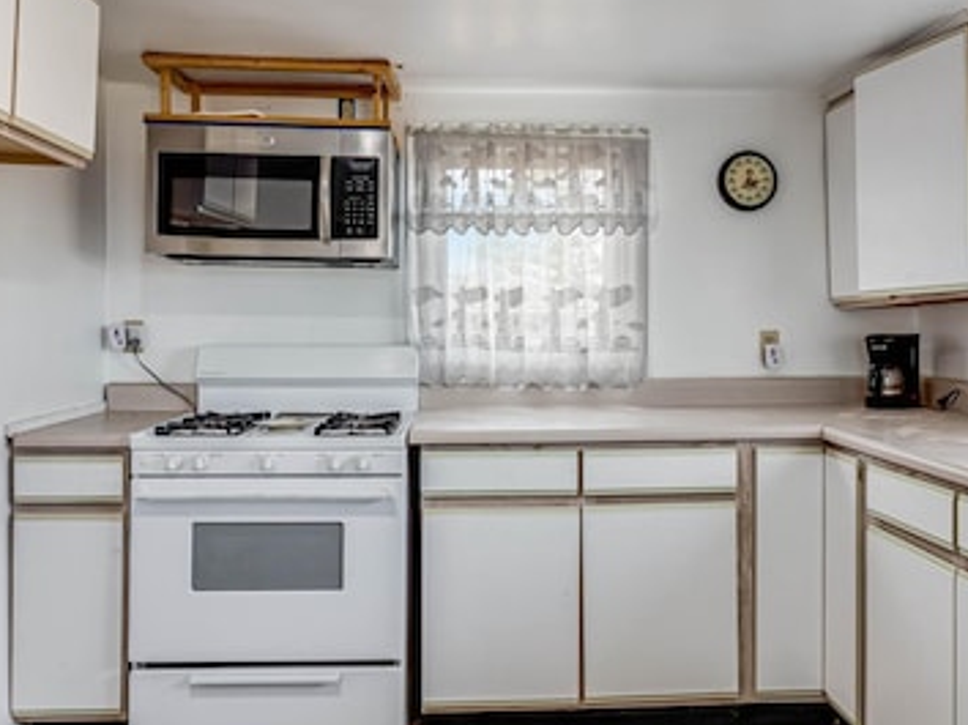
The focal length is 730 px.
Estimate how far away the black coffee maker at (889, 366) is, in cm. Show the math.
Opposite edges: (892, 333), (892, 408)
Physical size ≈ 26.8 cm
Size in pixels = 408 - 333 = 75 px
Distance = focal length * physical size / size in pixels = 730 * 26.8 / 75 = 260.9 cm
